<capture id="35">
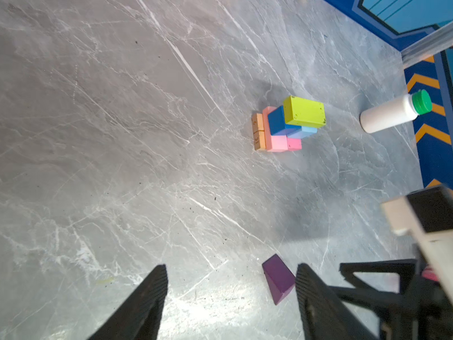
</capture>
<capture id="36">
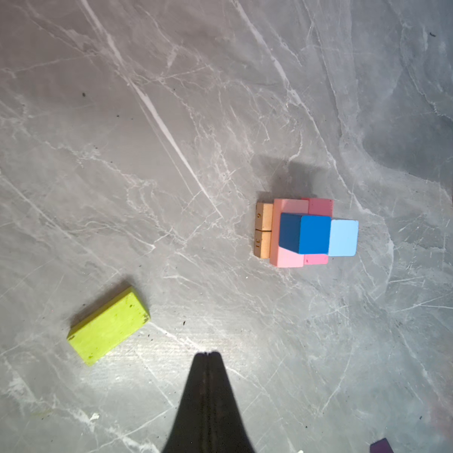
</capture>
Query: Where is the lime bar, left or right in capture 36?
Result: left
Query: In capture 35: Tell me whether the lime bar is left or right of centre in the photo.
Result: right
